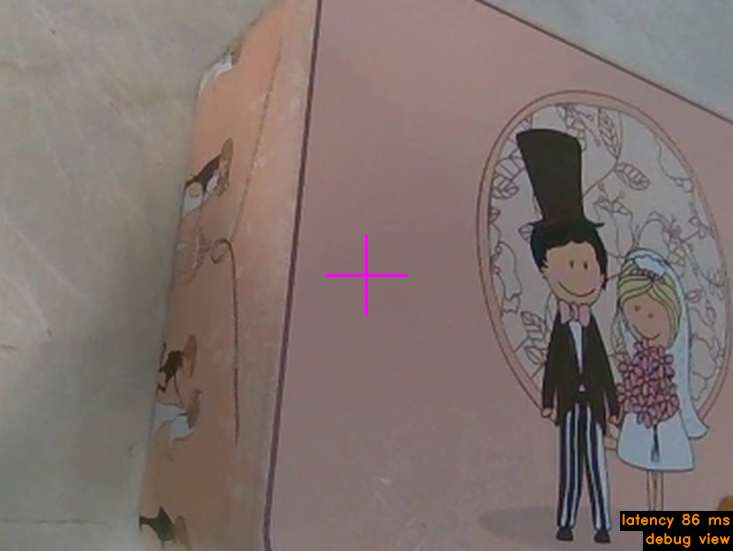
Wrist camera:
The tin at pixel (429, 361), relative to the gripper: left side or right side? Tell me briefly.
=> Should be right.
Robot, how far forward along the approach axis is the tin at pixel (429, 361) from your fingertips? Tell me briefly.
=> Around 105 millimeters forward.
